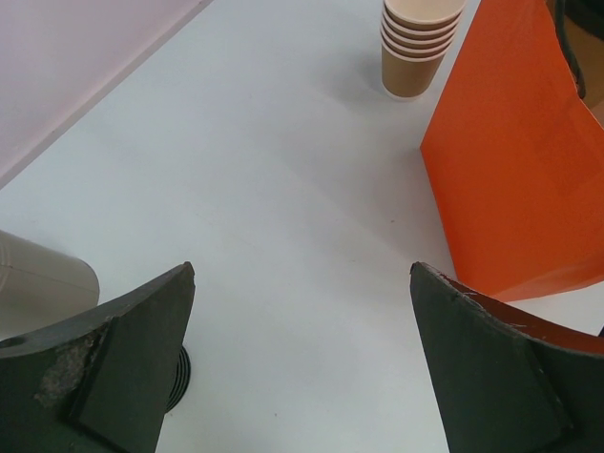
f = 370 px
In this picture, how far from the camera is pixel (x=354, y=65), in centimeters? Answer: It's about 54.2 cm away.
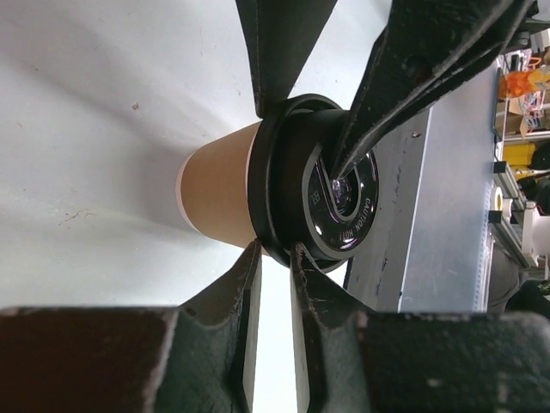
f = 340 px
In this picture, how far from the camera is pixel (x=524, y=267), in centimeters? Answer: It's about 104.7 cm away.
